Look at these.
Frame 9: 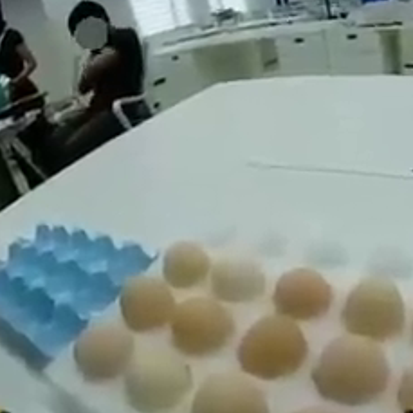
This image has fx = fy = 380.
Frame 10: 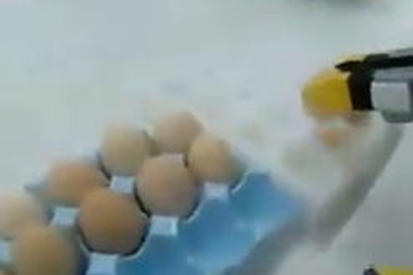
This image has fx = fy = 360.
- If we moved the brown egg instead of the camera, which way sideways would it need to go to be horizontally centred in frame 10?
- right
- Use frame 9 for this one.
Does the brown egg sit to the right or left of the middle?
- right
